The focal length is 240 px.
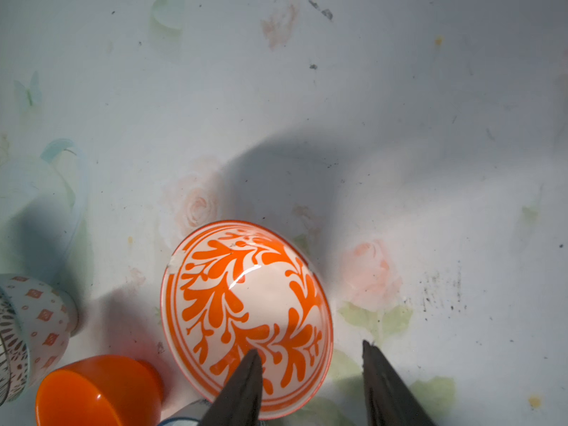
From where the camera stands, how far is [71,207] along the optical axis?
0.937 ft

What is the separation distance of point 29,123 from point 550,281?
49.7 cm

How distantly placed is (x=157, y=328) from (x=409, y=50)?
31.6cm

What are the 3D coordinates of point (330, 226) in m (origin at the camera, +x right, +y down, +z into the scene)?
(0.037, 0.010, 0.181)

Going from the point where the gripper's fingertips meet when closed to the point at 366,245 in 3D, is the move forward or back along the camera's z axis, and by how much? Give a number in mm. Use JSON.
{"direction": "forward", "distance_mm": 79}

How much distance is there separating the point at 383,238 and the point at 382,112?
0.270 feet

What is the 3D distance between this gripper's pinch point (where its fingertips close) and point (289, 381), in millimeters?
74

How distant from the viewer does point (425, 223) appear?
15.6 cm

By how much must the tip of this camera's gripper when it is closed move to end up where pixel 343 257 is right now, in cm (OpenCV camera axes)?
(3.6, -2.2, 8.6)

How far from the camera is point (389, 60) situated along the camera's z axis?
159 millimetres

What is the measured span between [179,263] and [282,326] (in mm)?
87

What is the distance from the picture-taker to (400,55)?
0.512 ft

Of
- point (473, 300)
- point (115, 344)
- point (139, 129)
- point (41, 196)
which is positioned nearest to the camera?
point (473, 300)

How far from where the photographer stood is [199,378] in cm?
16.5

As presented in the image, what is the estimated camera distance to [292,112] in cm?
18.7

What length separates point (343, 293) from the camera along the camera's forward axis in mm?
181

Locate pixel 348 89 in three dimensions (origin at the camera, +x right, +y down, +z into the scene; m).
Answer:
(0.047, -0.082, 0.170)

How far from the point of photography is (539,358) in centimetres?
13.7

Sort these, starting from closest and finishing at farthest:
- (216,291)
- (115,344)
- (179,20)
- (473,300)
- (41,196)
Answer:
(473,300), (216,291), (179,20), (115,344), (41,196)

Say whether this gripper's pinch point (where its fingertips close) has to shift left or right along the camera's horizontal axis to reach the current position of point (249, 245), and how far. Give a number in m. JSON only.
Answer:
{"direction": "left", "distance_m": 0.034}

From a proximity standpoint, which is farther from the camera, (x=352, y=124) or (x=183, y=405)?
(x=183, y=405)

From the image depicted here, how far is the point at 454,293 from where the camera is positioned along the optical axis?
152mm

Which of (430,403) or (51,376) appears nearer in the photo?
(430,403)

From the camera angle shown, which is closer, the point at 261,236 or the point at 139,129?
the point at 261,236

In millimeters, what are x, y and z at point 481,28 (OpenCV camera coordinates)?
(121, -105, 138)

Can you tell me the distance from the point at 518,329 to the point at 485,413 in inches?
2.44

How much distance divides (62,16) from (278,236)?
32.3 centimetres
